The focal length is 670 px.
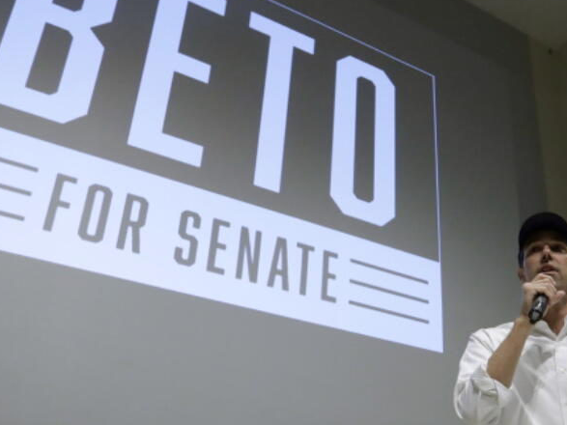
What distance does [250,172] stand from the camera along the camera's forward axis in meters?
2.96

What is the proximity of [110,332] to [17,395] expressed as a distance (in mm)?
344

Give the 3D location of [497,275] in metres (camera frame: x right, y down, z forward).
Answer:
(1.15, 0.34, 3.47)

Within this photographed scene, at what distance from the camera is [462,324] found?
126 inches

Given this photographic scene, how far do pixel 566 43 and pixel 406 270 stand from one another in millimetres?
2964

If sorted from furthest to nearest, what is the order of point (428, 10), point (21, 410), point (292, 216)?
point (428, 10)
point (292, 216)
point (21, 410)

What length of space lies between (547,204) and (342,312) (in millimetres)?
2058

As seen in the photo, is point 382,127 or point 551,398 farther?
point 382,127

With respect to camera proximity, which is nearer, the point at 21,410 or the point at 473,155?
the point at 21,410

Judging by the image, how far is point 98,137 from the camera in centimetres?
270

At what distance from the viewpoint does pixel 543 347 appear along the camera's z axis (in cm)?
143

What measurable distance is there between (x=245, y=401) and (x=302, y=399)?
242mm

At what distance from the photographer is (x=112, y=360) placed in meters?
2.44

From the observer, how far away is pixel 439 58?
13.1ft

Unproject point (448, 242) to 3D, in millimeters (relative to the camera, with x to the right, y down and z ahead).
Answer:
(851, 157, 3375)

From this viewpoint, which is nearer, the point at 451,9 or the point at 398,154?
the point at 398,154

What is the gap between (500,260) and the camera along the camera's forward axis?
353 cm

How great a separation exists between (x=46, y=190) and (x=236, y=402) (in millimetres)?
1032

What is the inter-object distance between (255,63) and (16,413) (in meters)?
1.81

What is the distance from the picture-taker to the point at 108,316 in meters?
2.48

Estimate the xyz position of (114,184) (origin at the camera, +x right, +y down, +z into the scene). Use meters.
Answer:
(-0.62, -0.11, 2.61)

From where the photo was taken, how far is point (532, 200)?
4.06 m

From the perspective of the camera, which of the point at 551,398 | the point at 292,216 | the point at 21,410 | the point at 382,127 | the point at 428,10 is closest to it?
the point at 551,398
